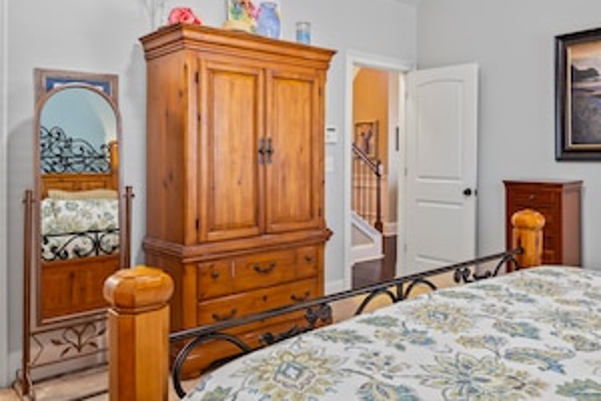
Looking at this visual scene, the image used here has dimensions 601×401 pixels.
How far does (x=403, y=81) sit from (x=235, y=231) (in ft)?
8.48

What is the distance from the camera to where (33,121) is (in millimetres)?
3005

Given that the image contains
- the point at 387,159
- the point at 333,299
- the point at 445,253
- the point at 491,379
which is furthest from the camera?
the point at 387,159

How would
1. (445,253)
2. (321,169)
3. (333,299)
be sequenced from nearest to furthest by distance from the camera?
(333,299), (321,169), (445,253)

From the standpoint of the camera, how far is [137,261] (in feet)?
11.3

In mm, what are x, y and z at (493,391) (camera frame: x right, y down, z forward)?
(360, 350, 966)

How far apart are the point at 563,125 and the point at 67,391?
3643 mm

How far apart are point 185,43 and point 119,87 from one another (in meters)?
0.63

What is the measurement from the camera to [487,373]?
1052 mm

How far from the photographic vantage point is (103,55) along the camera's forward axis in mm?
3254

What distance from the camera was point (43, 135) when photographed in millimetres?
2991

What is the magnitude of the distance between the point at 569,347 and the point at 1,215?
9.31 ft

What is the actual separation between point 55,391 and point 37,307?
17.6 inches

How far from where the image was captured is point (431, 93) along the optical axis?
4657 mm

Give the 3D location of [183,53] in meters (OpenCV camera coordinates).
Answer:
(-0.62, -0.81, 2.94)

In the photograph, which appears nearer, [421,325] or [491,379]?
[491,379]

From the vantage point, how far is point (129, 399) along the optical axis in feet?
3.79

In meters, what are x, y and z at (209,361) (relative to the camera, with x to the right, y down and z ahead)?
(-0.49, 0.90, 3.13)

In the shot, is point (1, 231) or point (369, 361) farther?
point (1, 231)

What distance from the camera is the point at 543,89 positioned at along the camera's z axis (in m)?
3.93

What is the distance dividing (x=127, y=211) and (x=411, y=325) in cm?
221

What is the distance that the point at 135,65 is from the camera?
336 cm

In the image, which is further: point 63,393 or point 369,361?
point 63,393
